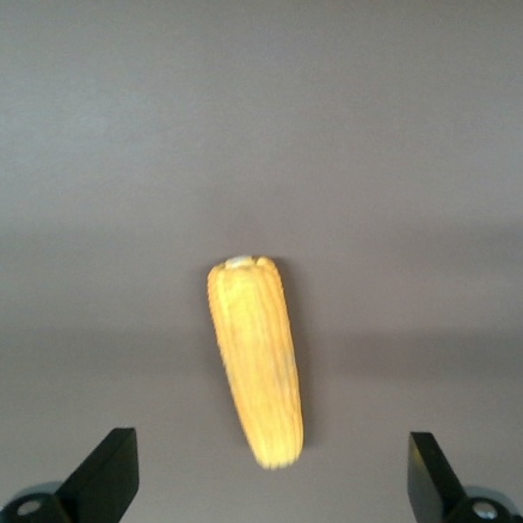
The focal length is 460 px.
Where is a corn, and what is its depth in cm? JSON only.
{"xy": [247, 302], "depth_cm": 30.4}
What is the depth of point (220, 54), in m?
0.312
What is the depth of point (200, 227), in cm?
33.9
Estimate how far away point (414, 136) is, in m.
0.316
